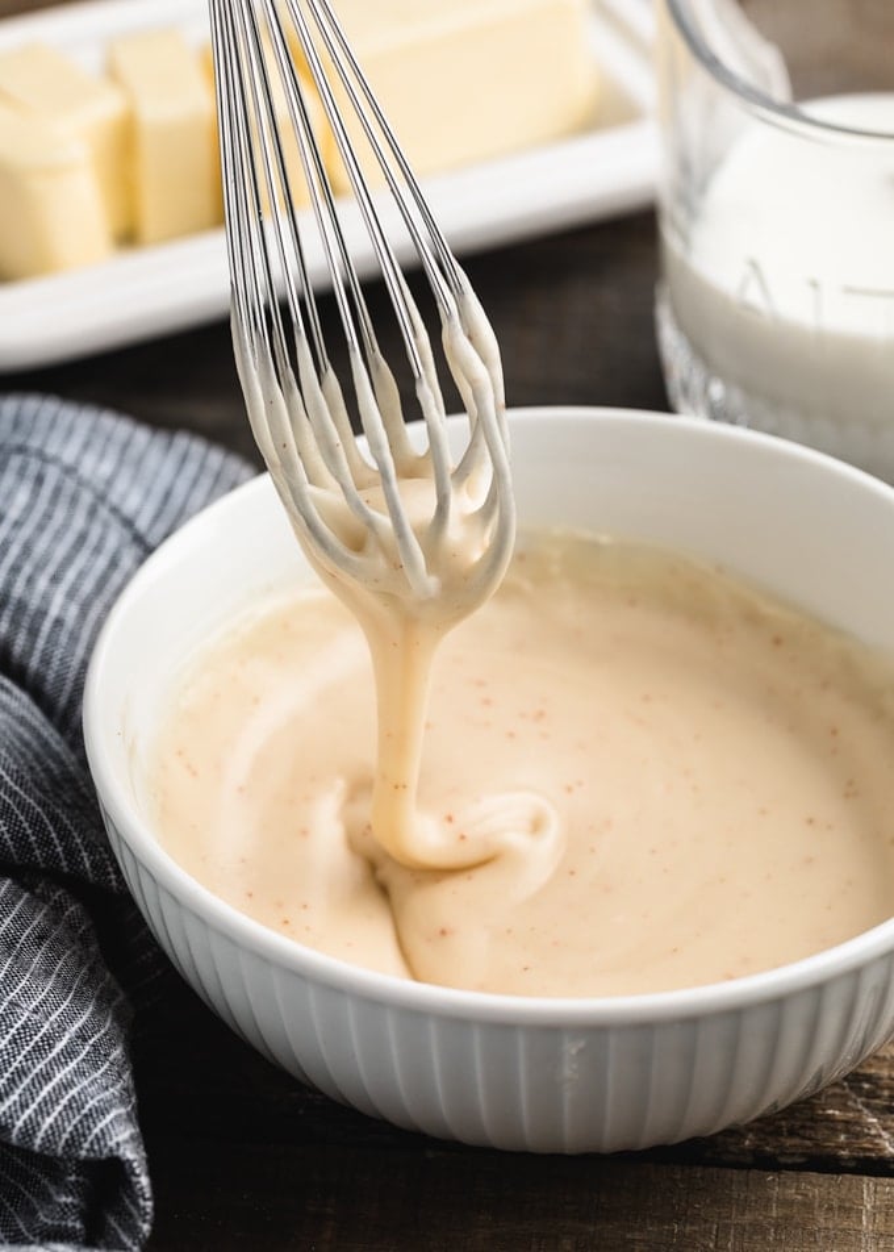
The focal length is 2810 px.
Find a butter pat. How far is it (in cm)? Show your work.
Location: (168, 136)
Endpoints: (153, 30), (182, 233)
Span in the image = √((182 − 153)² + (233 − 30)²) = 205 px
Real span ≈ 4.2 cm
Distance = focal length × real span / span in the image = 2810 × 4.2 / 205 = 57.6 cm
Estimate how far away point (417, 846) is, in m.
0.42
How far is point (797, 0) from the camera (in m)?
0.58
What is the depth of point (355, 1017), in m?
0.38
